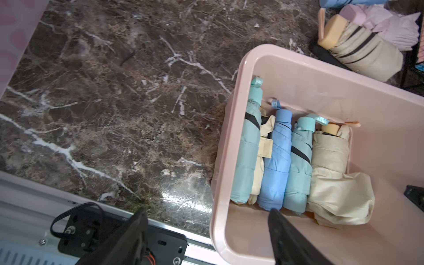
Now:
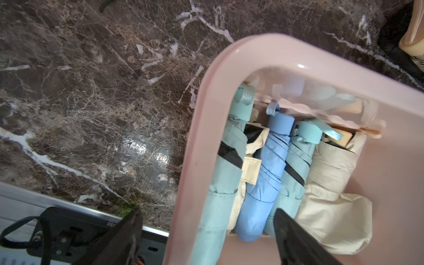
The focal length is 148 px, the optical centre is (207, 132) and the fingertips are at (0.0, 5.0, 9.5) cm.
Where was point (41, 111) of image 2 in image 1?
[81, 130]
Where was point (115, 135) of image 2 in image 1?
[129, 141]
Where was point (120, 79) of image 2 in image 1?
[132, 102]
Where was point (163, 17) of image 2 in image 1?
[157, 62]
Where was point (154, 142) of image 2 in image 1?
[157, 143]
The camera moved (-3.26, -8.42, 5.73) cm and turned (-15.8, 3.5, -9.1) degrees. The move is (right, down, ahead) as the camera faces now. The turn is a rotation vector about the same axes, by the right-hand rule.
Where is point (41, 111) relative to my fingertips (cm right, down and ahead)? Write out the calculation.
In image 1: (81, 130)
Lens distortion: small
Without the rotation = (81, 130) rotated by (15.8, -3.5, 9.1) degrees = (61, 63)
Disparity in y = 63 − 111 = -48 px
Pixels from centre = 63 − 132 = -69 px
Depth = (focal length × move down − pixels from centre × move ahead) / disparity = (148 × (-8.42) − (-69) × 5.73) / (-48) = (-1246.16 − (-395.37)) / (-48) = -850.79 / (-48) = 17.7 cm
Right of the camera ≈ -19.8 cm
Down from the camera ≈ -2.3 cm
From the fingertips = (right, down, depth) − fingertips = (-19.8, -2.3, 17.7) − (0.0, 5.0, 9.5) = (-19.8, -7.3, 8.2) cm
Would the fingertips close on that exact spot? no
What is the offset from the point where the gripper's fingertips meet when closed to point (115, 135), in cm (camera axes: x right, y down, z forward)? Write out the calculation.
In image 1: (129, 141)
Lens distortion: small
Without the rotation = (129, 141) rotated by (15.8, -3.5, 9.1) degrees = (117, 85)
Disparity in y = 85 − 135 = -50 px
Pixels from centre = 85 − 132 = -47 px
Depth = (focal length × move down − pixels from centre × move ahead) / disparity = (148 × (-8.42) − (-47) × 5.73) / (-50) = (-1246.16 − (-269.31)) / (-50) = -976.85 / (-50) = 19.5 cm
Right of the camera = (x − centre x) × depth / focal length = (115 − 207) × 19.5 / 148 = -12.1 cm
Down from the camera = (y − centre y) × depth / focal length = (135 − 132) × 19.5 / 148 = 0.4 cm
From the fingertips = (right, down, depth) − fingertips = (-12.1, 0.4, 19.5) − (0.0, 5.0, 9.5) = (-12.1, -4.6, 10.0) cm
Would the fingertips close on that exact spot? no
